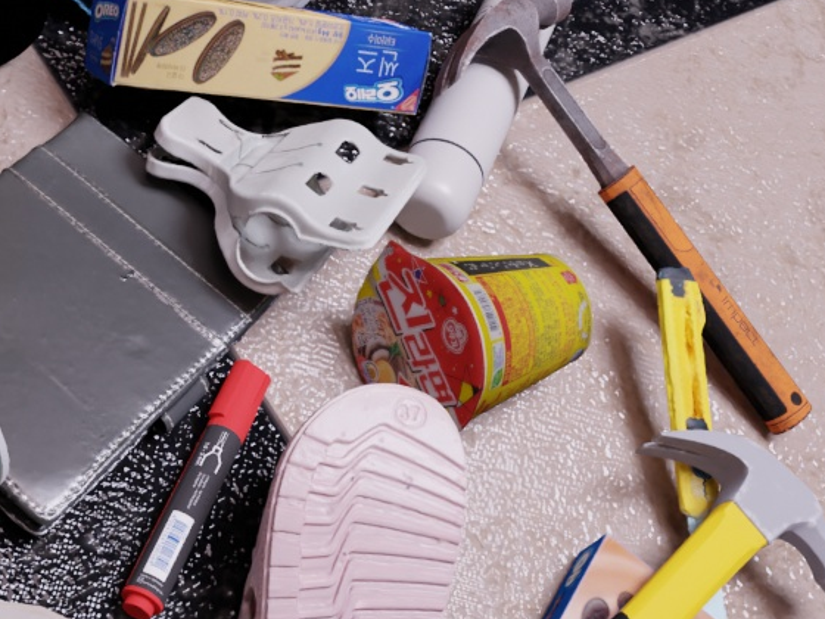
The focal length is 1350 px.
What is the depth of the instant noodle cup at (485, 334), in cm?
75.4
